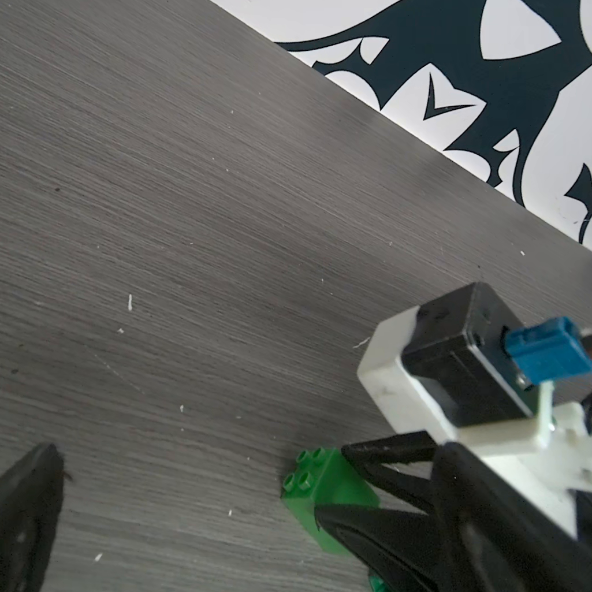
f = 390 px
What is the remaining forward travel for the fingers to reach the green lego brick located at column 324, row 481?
7.2cm.
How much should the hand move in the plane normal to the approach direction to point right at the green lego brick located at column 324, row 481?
4.5cm to the right, then 11.2cm down.
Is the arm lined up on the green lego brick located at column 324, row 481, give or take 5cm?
No.
